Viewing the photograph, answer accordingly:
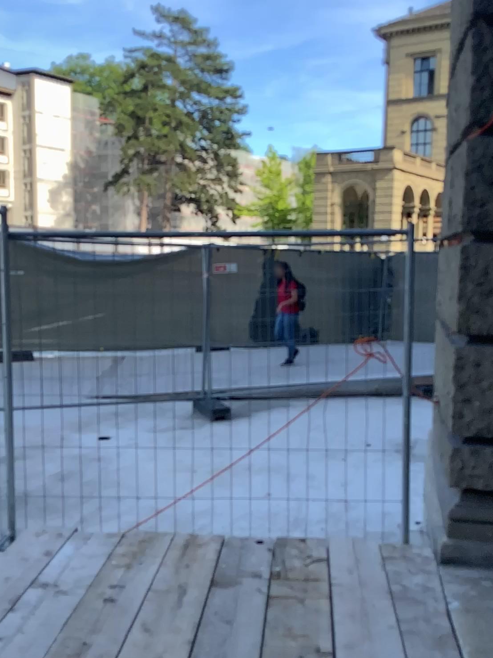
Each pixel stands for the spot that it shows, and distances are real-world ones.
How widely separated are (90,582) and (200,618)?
631 mm

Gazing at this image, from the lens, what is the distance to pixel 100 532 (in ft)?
12.9

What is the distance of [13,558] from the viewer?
3.59 m

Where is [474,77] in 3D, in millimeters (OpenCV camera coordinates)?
(1102, -1216, 3371)

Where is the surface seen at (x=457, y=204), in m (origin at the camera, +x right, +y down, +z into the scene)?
(1.04, -0.61, 3.45)

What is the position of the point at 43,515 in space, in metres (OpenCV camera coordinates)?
(-1.18, 1.08, 4.15)

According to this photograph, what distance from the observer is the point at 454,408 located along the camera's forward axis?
3538 mm

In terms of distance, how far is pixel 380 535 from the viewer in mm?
4549

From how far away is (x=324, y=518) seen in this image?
4902 mm

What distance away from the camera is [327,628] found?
2949 millimetres

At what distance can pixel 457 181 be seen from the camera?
136 inches

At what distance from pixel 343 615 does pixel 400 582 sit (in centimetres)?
44

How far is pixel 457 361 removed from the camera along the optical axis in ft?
11.5

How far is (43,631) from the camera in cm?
293
